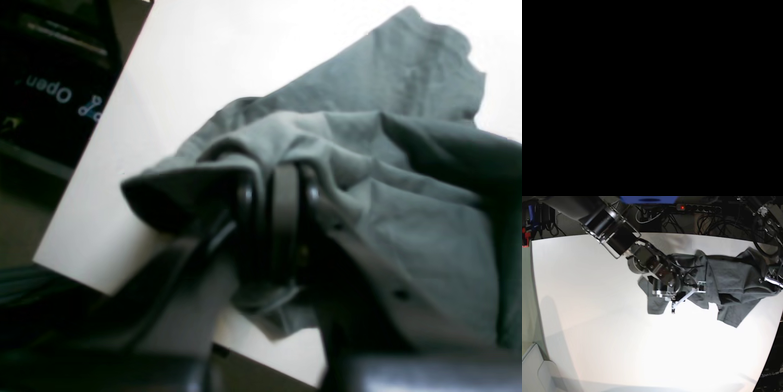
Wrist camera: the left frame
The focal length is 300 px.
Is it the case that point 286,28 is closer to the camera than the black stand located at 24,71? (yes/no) yes
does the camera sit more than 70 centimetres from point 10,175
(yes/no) yes
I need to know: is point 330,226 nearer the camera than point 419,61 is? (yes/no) yes
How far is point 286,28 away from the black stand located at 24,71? 83.9 centimetres
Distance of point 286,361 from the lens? 24.1 centimetres
